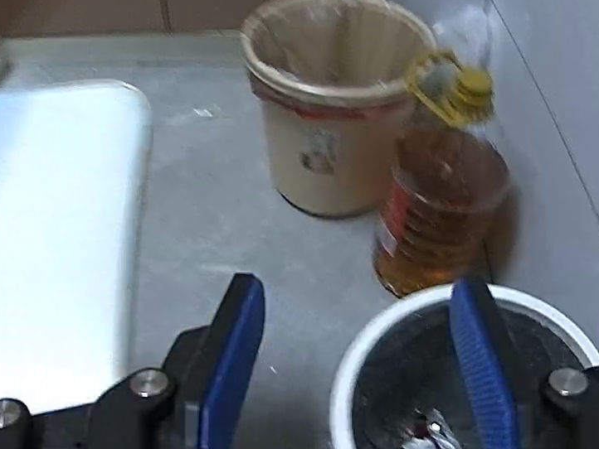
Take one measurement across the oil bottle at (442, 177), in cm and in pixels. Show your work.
Real size ≈ 14.6 cm
Edges: (393, 167), (508, 191)
Apparent size = √((508 − 393)² + (191 − 167)²) = 117 px
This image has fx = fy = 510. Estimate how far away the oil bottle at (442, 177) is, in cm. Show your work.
Distance from the camera = focal length × real size ÷ apparent size = 510 × 14.6 ÷ 117 = 63.6 cm
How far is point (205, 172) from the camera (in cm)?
86.5
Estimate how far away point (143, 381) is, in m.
0.07
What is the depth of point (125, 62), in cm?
104.9
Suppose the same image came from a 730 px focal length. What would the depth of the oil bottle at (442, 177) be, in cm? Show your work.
Distance from the camera = focal length × real size ÷ apparent size = 730 × 14.6 ÷ 117 = 91.1 cm
